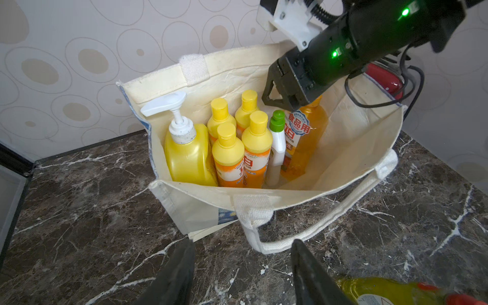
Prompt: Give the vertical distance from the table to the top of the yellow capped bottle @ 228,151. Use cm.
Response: Approx. 23.9cm.

